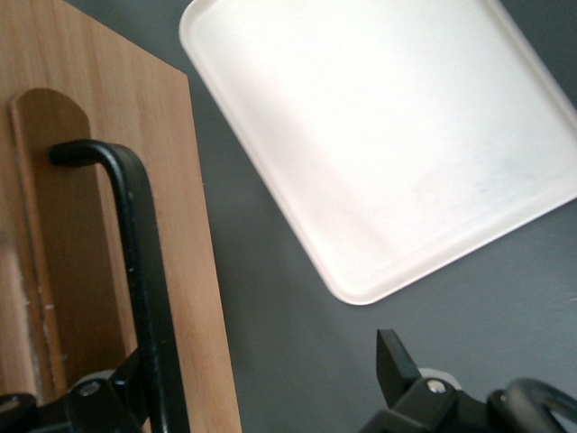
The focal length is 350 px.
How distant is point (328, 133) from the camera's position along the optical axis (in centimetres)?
36.6

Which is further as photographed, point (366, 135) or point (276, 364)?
point (276, 364)

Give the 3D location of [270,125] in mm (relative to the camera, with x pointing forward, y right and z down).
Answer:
(383, -25, -101)

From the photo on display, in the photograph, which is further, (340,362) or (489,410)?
(340,362)

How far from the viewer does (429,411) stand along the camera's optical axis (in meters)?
0.08

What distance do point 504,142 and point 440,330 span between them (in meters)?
0.19

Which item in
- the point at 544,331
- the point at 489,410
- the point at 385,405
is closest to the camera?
the point at 489,410

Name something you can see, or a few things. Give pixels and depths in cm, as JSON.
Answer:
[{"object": "handle", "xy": [145, 271], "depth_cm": 11.6}]

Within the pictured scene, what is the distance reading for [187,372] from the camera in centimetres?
17.8

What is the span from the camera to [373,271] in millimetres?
365

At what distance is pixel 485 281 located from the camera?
0.34m

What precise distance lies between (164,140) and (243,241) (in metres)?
0.21

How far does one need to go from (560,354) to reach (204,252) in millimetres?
341

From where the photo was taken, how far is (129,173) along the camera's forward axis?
119 mm

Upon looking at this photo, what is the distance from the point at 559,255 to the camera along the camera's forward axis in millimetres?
318

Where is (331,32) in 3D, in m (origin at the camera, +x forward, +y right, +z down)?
(0.356, 0.040, -0.191)

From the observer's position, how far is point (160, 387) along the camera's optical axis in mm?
114

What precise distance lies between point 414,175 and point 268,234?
0.17m
